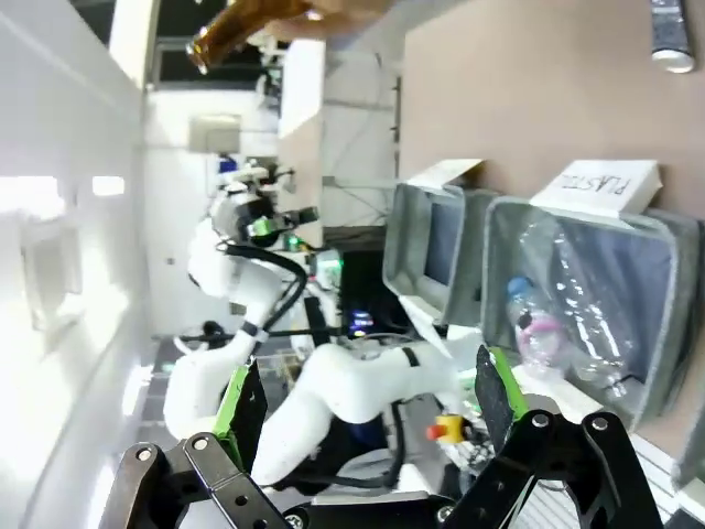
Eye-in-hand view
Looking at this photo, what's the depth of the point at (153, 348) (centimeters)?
Around 519.6 centimeters.
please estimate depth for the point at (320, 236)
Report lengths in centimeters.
Estimated at 186.1 centimeters.
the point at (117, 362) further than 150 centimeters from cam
yes
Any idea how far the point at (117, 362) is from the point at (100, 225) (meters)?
roughly 1.420 meters
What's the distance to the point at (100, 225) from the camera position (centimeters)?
Somewhere near 350.0 centimeters.
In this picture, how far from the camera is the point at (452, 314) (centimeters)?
60.6 centimeters.
